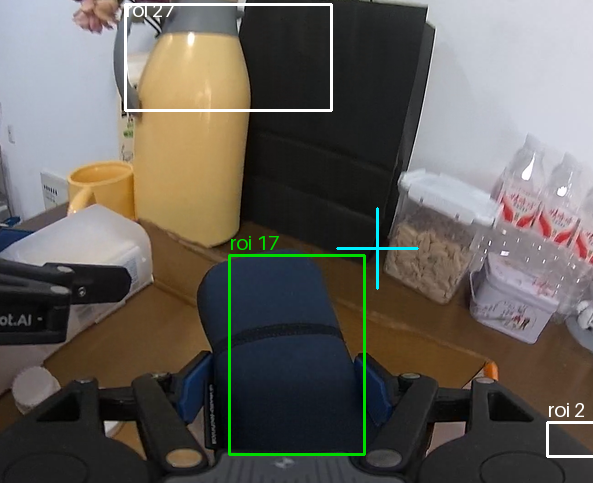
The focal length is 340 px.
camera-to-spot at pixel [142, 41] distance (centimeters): 61
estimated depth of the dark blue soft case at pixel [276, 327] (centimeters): 13
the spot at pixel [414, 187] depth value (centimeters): 35
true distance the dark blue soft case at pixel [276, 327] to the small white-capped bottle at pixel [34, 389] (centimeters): 20
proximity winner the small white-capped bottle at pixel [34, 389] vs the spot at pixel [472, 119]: small white-capped bottle at pixel [34, 389]
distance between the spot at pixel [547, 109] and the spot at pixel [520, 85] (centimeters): 5
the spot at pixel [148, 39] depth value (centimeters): 60
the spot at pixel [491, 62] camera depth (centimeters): 36
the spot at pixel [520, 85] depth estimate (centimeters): 35
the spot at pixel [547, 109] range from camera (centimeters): 35
